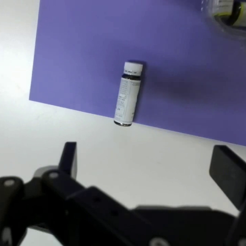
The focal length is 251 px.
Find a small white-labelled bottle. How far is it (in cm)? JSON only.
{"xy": [127, 97], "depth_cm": 31.2}
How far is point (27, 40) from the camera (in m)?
0.311
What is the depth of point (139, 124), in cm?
34.5
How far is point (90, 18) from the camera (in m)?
0.302
